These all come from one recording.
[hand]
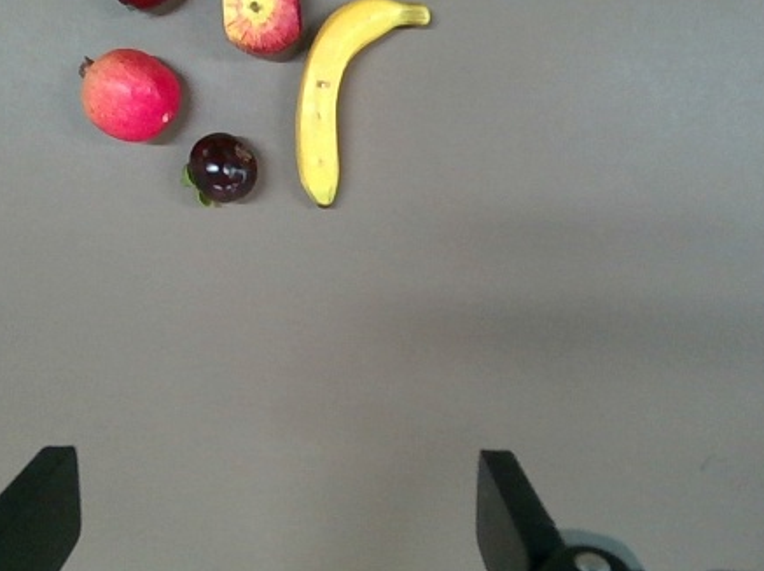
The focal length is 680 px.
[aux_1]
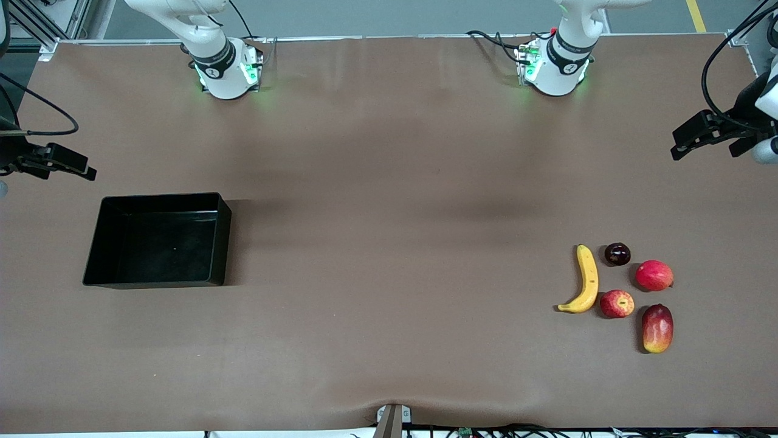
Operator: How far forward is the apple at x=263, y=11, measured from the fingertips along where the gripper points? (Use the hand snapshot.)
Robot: About 0.396 m along the axis.
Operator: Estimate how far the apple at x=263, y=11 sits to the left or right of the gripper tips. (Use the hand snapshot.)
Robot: 0.036 m to the left.
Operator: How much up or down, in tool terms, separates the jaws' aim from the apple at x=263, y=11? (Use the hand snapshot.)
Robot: That's 0.203 m up, gripper frame.
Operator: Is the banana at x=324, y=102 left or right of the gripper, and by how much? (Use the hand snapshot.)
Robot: It comes to 0.013 m to the right.
